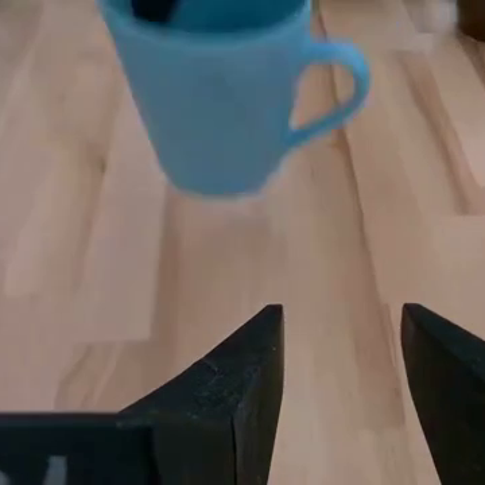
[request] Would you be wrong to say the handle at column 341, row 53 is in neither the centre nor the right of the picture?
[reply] yes
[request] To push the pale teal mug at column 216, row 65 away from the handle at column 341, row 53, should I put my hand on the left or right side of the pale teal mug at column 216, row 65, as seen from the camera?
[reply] right
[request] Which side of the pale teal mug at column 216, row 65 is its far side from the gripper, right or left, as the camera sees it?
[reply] left
